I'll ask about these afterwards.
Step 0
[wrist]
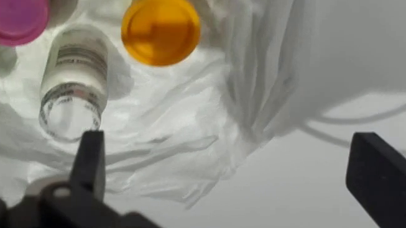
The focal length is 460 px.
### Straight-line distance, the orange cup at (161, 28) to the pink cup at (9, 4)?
Estimated: 96 mm.

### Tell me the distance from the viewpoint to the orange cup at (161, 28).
It's about 292 mm away.

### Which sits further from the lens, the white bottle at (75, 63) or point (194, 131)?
I think point (194, 131).

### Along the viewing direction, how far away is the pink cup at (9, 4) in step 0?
It's about 265 mm away.

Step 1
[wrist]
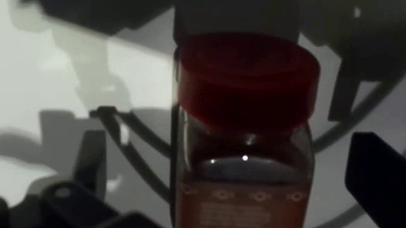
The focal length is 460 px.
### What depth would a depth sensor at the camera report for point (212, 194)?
149 mm.

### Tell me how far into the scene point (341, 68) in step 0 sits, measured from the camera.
I'd say 392 mm.

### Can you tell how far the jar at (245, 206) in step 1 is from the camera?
It's about 151 mm away.

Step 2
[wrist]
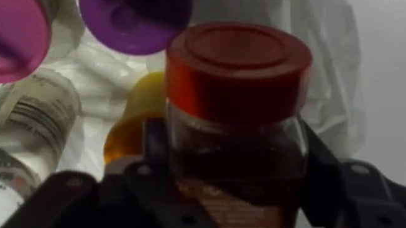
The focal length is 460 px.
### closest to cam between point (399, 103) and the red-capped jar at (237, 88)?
The red-capped jar at (237, 88) is closer to the camera.

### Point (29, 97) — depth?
About 227 mm from the camera.

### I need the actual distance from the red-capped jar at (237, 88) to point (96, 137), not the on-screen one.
Just about 163 mm.

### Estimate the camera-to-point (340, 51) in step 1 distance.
Estimated at 171 mm.

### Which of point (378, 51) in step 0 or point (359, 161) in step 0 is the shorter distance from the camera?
point (359, 161) in step 0

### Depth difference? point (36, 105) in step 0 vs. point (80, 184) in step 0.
Around 235 mm deeper.

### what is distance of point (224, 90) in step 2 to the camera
About 127 mm from the camera.

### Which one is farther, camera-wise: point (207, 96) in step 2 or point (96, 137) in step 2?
My answer is point (96, 137) in step 2.

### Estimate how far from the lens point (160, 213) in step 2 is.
The camera is 99 mm from point (160, 213) in step 2.

